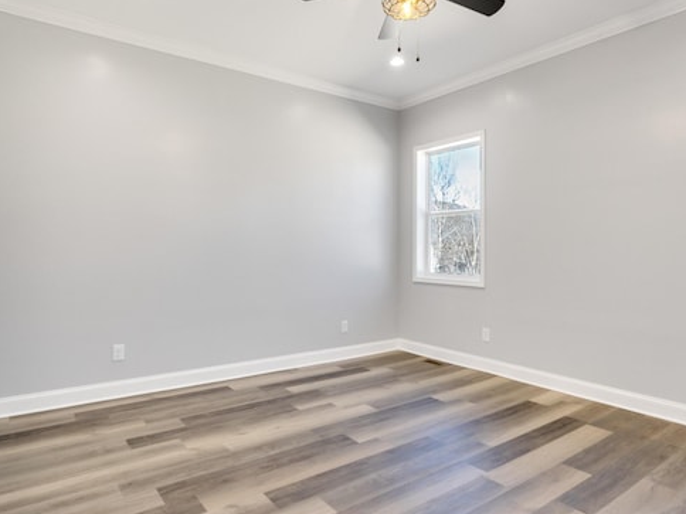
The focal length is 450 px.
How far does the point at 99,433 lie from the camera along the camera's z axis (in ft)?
9.35

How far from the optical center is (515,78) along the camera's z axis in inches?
160

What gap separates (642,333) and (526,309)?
0.91 metres

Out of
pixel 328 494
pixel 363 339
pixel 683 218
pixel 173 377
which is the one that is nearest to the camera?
pixel 328 494

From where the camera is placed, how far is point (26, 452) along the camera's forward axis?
2.57 m

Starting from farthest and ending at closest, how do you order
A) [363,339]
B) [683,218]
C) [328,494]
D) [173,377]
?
[363,339] > [173,377] > [683,218] > [328,494]

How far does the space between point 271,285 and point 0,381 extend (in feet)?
7.07

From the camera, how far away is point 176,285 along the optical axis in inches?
147

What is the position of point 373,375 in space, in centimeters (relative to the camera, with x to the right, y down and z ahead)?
(28, 111, 420)

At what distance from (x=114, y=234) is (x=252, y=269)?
4.00ft

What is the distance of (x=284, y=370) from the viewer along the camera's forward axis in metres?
4.34

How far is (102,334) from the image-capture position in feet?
11.2

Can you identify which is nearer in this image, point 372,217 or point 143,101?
point 143,101

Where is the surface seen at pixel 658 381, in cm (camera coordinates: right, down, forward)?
(223, 88, 323)

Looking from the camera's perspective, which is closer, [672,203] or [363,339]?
[672,203]

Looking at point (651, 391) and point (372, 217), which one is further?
point (372, 217)

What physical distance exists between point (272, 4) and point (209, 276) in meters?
2.22

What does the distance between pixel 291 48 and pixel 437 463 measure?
3362 mm

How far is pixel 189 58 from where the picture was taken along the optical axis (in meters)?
3.76

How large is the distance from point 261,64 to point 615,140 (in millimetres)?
3041

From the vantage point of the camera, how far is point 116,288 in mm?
3475

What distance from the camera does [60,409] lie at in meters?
3.22

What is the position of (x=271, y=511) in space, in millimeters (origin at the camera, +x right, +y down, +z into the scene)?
(-326, 1153, 2039)
